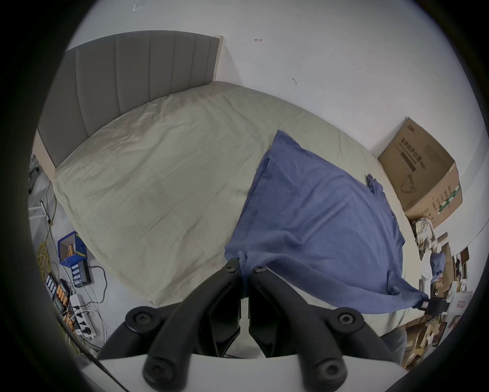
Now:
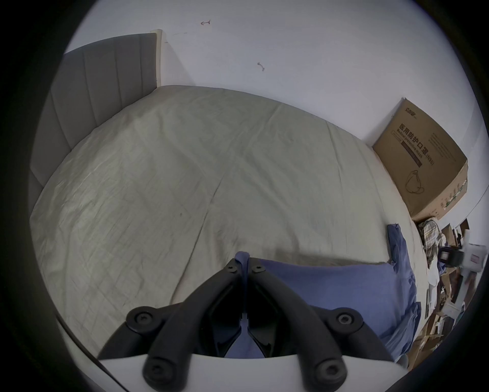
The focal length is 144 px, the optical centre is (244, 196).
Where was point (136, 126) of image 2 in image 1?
[210, 99]
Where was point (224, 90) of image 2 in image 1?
[265, 94]
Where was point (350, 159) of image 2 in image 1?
[350, 152]
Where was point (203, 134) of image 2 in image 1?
[256, 113]
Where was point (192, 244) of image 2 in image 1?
[254, 148]
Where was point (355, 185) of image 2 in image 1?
[350, 164]
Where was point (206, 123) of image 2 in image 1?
[257, 109]
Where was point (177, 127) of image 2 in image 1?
[239, 107]
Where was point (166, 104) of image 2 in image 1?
[227, 93]
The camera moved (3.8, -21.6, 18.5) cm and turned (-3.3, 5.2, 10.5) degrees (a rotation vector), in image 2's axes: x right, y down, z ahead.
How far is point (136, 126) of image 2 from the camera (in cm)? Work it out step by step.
Same point in image 1: (210, 99)
Lens distortion: too large to triangulate
Depth ≈ 31.5 cm
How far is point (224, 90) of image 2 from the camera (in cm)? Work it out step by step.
Same point in image 1: (265, 94)
Lens distortion: too large to triangulate
Depth ≈ 60.8 cm
